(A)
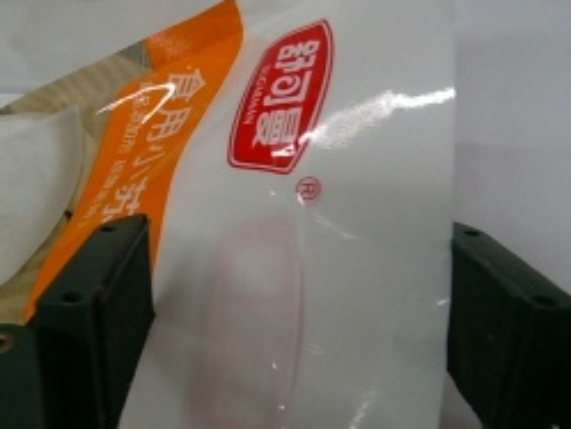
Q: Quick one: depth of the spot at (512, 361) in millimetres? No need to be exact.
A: 74 mm
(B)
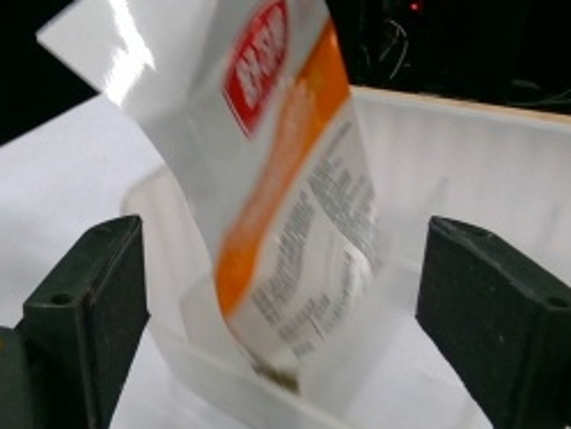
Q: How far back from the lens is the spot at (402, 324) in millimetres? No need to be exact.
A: 244 mm
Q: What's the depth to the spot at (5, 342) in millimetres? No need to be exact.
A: 63 mm
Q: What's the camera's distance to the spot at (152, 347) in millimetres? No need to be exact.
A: 246 mm
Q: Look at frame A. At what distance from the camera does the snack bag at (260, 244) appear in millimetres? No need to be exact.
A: 100 mm
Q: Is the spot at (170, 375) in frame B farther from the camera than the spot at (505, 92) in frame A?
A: yep
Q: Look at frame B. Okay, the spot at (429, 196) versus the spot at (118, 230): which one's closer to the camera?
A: the spot at (118, 230)
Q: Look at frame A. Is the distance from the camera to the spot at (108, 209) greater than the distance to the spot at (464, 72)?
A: nope
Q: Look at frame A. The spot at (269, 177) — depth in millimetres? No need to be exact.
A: 104 mm
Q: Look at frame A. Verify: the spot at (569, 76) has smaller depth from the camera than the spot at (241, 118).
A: nope
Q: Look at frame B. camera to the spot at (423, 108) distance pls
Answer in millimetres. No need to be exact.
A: 239 mm
